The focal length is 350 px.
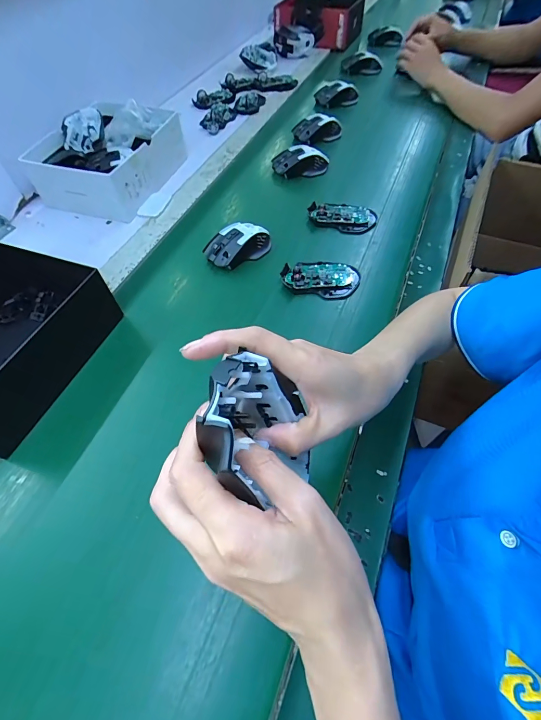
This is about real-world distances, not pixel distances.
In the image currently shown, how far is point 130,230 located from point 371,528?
0.595 m

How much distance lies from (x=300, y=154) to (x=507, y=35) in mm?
651

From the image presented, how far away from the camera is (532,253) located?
727 mm

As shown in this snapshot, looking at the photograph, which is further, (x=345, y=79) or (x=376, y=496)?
(x=345, y=79)

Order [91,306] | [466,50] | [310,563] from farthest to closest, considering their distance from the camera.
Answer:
[466,50] → [91,306] → [310,563]

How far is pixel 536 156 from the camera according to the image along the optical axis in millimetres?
882

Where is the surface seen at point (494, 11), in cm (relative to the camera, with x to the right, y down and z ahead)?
(75.6, -117.9, 118.1)

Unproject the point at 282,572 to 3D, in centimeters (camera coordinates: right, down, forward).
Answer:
(0.5, 9.5, 15.7)

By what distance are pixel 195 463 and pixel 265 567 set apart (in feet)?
0.184

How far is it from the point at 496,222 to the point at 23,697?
35.96 inches

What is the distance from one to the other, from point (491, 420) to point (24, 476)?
0.460m

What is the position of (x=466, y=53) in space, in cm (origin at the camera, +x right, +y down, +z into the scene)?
(50.4, -78.9, 90.0)

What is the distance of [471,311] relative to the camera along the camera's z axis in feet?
1.147

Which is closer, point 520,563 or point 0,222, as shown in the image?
point 520,563

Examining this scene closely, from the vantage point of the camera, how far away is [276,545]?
15.8 centimetres

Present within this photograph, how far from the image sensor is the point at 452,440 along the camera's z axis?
0.300 metres

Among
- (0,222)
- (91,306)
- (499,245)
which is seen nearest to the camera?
(91,306)

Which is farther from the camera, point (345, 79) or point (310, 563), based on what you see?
point (345, 79)

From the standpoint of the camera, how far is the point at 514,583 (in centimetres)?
20.6

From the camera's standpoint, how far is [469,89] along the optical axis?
0.695m

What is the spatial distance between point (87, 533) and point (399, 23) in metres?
2.237

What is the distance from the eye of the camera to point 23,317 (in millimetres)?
502

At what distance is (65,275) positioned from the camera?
0.461 meters
